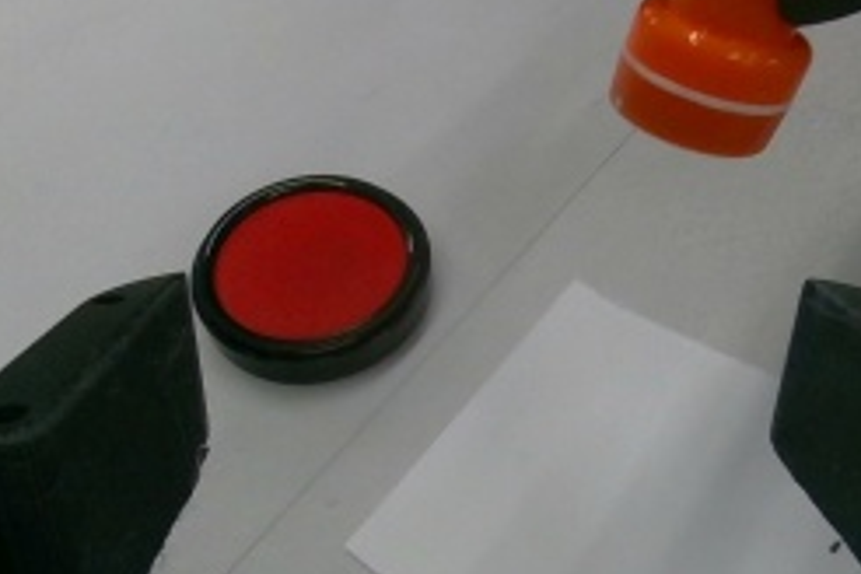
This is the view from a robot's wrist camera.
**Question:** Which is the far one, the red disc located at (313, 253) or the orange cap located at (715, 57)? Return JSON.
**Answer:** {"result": "red disc"}

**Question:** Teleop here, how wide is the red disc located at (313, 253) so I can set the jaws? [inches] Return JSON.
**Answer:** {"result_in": 2.2}

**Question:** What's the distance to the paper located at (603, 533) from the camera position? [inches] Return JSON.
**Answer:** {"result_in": 7.3}

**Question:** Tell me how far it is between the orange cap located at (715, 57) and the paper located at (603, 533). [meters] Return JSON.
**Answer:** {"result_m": 0.115}

